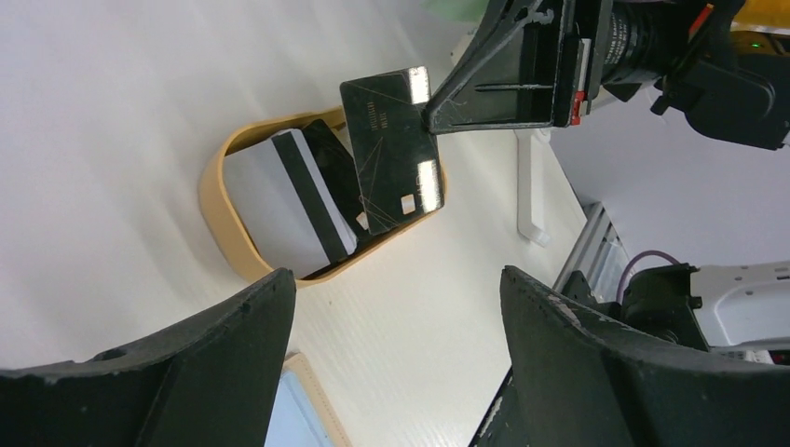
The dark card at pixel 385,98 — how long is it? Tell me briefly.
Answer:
I'd put the dark card at pixel 385,98 at 8.1 centimetres.
